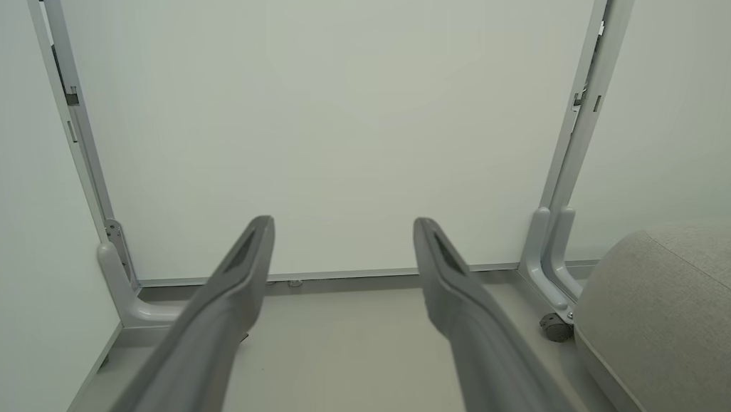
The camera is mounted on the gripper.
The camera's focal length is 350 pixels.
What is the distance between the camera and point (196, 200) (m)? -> about 0.70 m
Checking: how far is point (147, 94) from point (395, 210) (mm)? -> about 546 mm
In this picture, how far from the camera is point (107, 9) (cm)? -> about 53 cm
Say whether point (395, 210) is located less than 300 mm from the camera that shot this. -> no
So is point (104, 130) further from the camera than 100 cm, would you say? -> no
